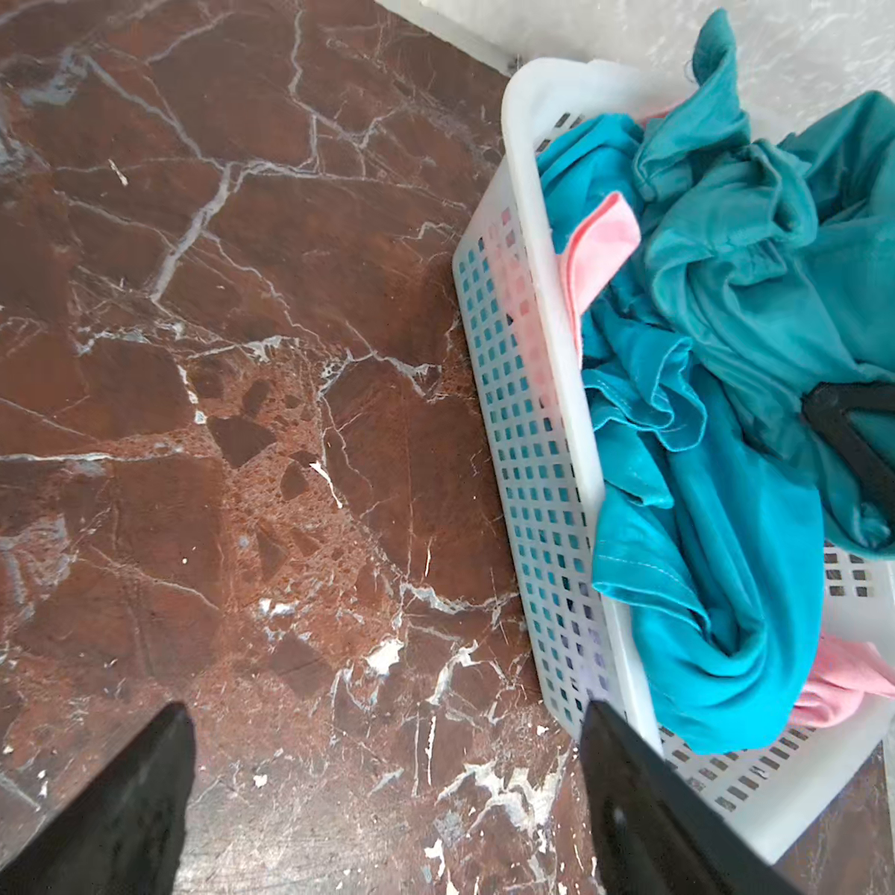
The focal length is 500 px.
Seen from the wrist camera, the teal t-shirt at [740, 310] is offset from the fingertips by 6.2 inches to the right.
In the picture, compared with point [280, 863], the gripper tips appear higher.
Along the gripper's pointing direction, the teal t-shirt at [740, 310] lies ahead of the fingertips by 6.1 inches.
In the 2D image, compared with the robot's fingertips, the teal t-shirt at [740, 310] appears higher.
